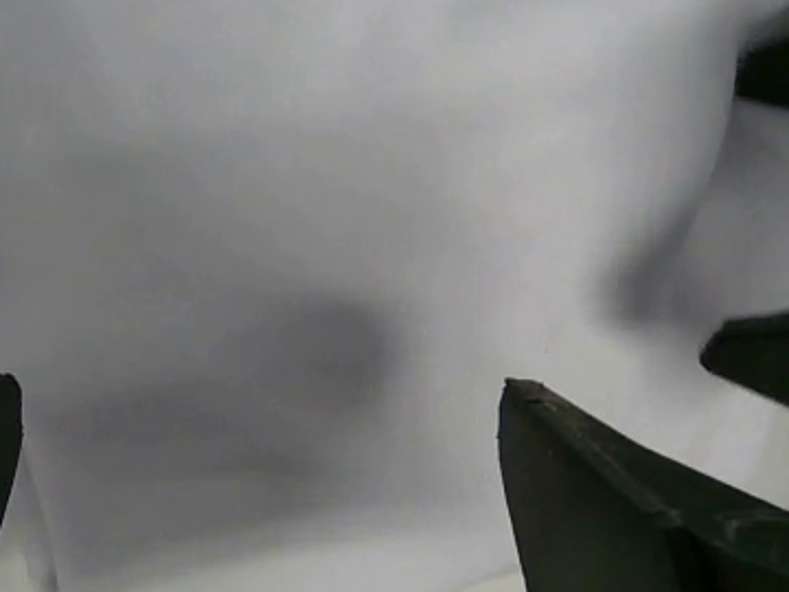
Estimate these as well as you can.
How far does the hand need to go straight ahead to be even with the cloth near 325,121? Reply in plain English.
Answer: The forward distance from the fingertips along the approach axis to the cloth near 325,121 is 2.6 in.
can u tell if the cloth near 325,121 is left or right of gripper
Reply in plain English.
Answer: Relative to the end effector, the cloth near 325,121 falls on the right.
